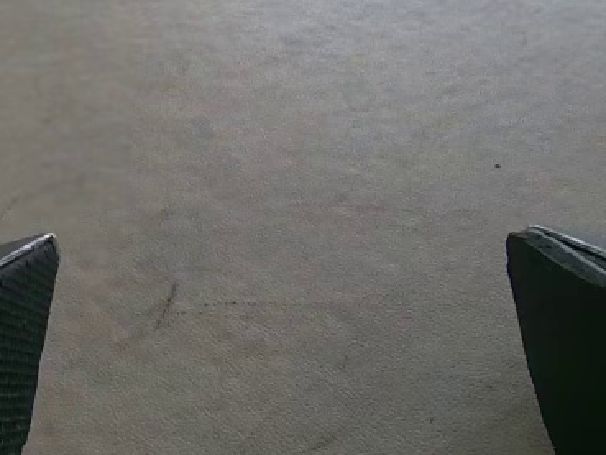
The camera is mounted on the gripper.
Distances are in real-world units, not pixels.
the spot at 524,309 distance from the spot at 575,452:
1.9 cm
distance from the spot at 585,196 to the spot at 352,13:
9.1 cm
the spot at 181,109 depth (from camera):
16.7 cm
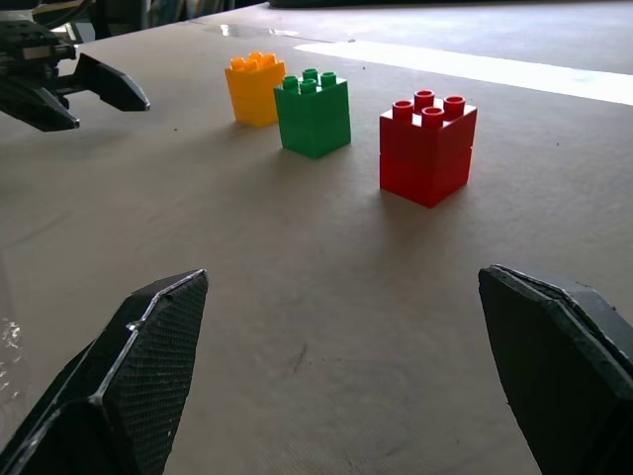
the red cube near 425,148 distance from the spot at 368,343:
8.7 cm
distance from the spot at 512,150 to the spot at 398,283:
12.0 cm
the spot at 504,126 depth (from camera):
23.7 cm
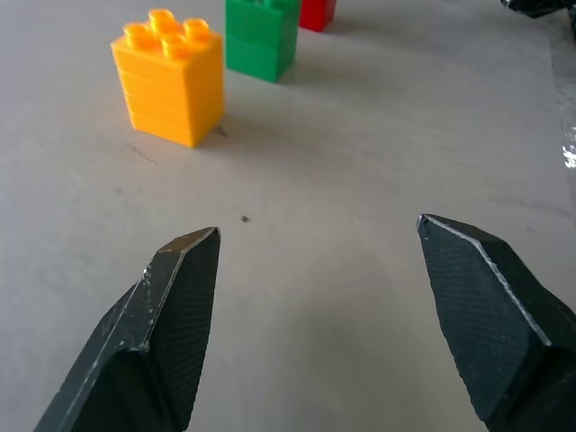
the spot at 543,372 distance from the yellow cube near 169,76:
15.1 cm
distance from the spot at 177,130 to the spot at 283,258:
8.1 cm
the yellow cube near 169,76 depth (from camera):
14.5 cm
